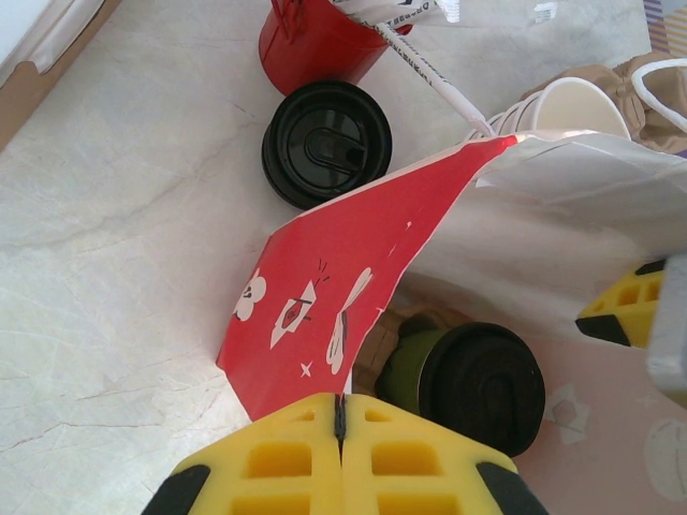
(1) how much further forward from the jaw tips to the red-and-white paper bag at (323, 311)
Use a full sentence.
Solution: Along where the gripper points, the separation between its tips and the red-and-white paper bag at (323, 311) is 70 mm.
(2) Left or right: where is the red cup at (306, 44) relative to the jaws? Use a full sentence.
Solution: Relative to the gripper, the red cup at (306, 44) is on the left.
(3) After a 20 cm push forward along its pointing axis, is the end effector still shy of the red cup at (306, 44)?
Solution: yep
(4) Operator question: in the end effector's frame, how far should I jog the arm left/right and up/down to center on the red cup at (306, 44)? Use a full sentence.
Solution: To center the red cup at (306, 44) on the tool axis, the gripper moves 21 mm to the left and 78 mm up.
